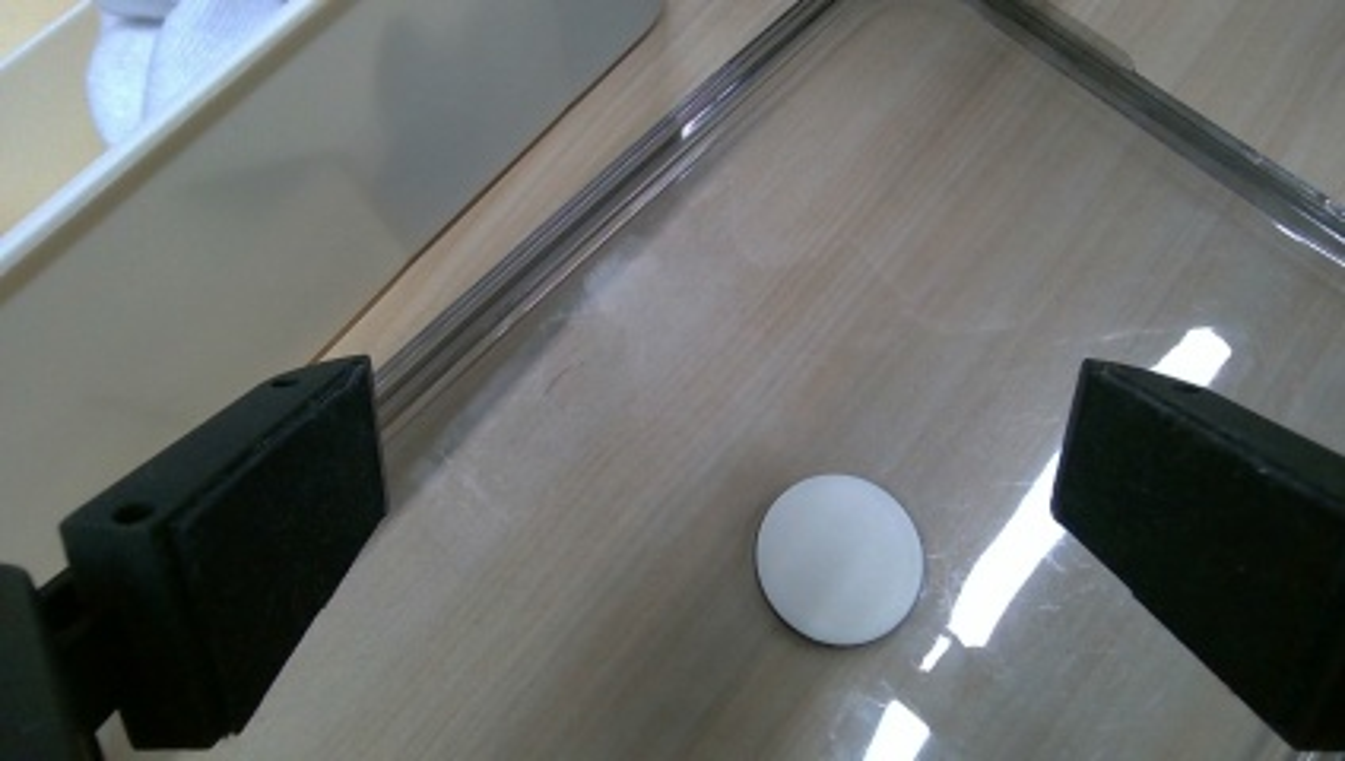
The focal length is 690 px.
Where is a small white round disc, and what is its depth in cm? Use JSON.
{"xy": [839, 559], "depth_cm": 14.7}
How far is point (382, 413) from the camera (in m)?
0.162
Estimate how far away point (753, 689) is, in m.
0.144
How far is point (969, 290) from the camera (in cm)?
17.0
